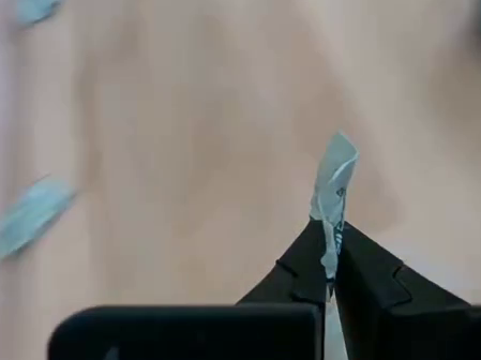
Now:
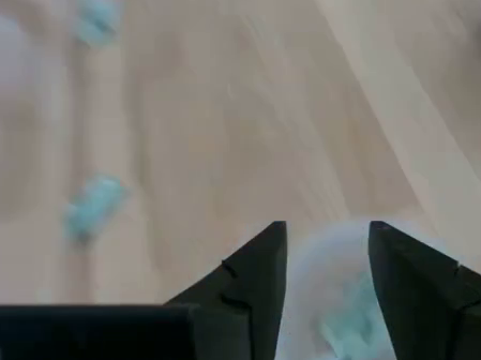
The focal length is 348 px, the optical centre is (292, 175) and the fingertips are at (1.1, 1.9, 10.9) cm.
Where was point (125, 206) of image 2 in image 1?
[67, 214]
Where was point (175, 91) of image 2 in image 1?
[132, 84]
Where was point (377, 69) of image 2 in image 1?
[361, 68]
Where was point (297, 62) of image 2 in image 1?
[273, 59]
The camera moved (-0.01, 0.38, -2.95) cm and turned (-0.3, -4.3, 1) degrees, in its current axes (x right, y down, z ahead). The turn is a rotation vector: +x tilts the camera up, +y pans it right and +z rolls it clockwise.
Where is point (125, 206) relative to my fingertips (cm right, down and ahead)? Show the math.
Same point in image 1: (67, 214)
Lens distortion: small
With the camera's turn undone = (67, 214) rotated by (0.3, 4.3, -1) degrees = (103, 214)
Parallax in x = 103 − 125 = -22 px
Pixels from centre = 103 − 292 = -189 px
Depth = (focal length × move right − pixels from centre × move ahead) / parallax = (348 × (-0.01) − (-189) × (-2.95)) / (-22) = (-3.48 − 557.55) / (-22) = -561.03 / (-22) = 25.5 cm
Right of the camera ≈ -12.4 cm
Down from the camera ≈ 2.3 cm
Offset = (right, down, depth) − fingertips = (-12.4, 2.3, 25.5) − (1.1, 1.9, 10.9) = (-13.5, 0.4, 14.6) cm
Between the fingers? no
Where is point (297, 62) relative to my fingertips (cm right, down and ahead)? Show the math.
Same point in image 1: (273, 59)
Lens distortion: small
With the camera's turn undone = (273, 59) rotated by (0.3, 4.3, -1) degrees = (297, 57)
Parallax in y = 57 − 62 = -5 px, too small to triangulate
Depth ≈ 30.4 cm
Right of the camera = (x − centre x) × depth / focal length = (297 − 292) × 30.4 / 348 = 0.4 cm
Down from the camera = (y − centre y) × depth / focal length = (62 − 175) × 30.4 / 348 = -9.9 cm
Offset = (right, down, depth) − fingertips = (0.4, -9.9, 30.4) − (1.1, 1.9, 10.9) = (-0.7, -11.8, 19.5) cm
Between the fingers? no
